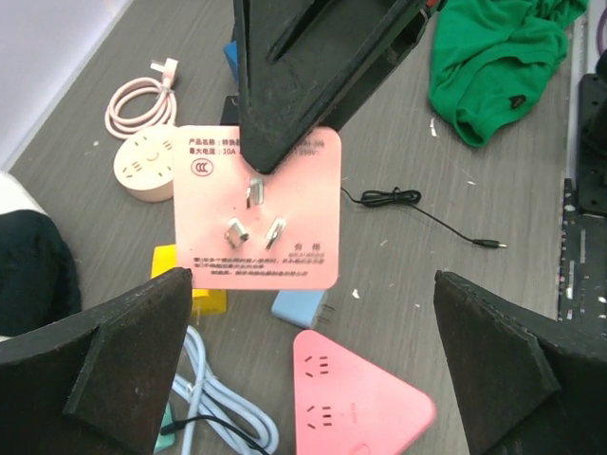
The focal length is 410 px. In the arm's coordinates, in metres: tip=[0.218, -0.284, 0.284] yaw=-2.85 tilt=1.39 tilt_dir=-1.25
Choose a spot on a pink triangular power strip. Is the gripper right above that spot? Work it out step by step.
Pink triangular power strip: pixel (362, 412)
Going straight down, the gripper lands at: (312, 279)
Error right in the picture: about 0.003 m
Error up in the picture: about -0.024 m
Picture right, in the arm's axes = (cos(yaw), sin(yaw)) = (cos(-2.85), sin(-2.85)) = (-0.958, -0.287)
Picture up, in the arm's axes = (-sin(yaw), cos(yaw)) = (0.287, -0.958)
Move = error right * picture right + error up * picture up = 0.003 * (-0.958, -0.287) + (-0.024) * (0.287, -0.958) = (-0.010, 0.022) m
Goal = tip + move = (0.218, -0.284) + (-0.010, 0.022) = (0.208, -0.262) m
Length of the move = sqrt((-0.010)^2 + 0.022^2) = 0.024 m
Lined up (within 0.02 m)? 0.024 >= 0.02, so no
